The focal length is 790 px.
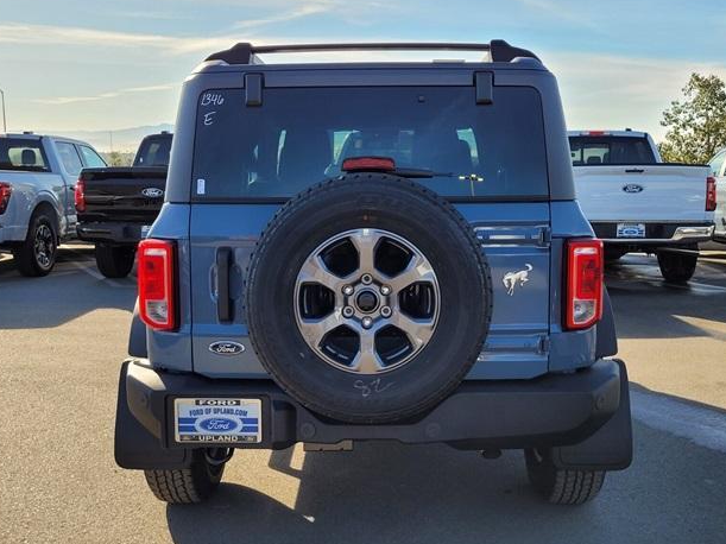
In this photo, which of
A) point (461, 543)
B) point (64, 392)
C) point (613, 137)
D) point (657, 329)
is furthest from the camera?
point (613, 137)

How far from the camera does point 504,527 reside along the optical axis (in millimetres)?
3435

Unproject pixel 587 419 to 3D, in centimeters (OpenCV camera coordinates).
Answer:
(84, 56, 298)

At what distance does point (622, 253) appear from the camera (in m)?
10.8

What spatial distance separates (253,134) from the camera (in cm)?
318

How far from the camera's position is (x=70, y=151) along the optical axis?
42.3ft

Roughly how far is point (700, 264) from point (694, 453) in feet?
31.2

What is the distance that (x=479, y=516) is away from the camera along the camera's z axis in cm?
355

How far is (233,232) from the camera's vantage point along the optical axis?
302 cm

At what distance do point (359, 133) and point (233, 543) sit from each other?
177cm

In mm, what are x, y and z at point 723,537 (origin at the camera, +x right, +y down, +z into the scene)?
(1520, 1121, 3346)

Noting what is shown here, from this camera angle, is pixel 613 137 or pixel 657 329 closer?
pixel 657 329

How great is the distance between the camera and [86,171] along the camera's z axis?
32.9 ft

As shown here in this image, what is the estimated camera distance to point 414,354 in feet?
8.99

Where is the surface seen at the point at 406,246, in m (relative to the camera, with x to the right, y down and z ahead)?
(0.15, -0.09, 2.73)

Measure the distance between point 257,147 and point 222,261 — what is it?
509 mm

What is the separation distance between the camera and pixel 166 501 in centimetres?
361

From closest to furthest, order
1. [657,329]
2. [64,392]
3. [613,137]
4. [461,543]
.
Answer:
[461,543] < [64,392] < [657,329] < [613,137]

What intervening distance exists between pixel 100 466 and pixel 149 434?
113cm

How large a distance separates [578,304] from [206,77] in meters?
1.71

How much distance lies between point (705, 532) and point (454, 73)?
7.26ft

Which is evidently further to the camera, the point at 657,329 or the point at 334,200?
the point at 657,329

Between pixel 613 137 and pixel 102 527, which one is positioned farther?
pixel 613 137
